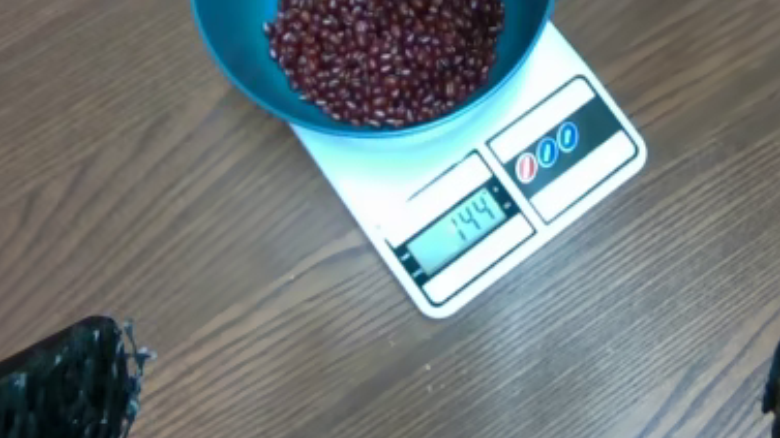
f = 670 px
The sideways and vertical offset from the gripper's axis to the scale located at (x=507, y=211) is 1.1 inches right and 5.1 inches down.
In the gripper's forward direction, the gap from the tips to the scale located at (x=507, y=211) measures 9.1 inches.
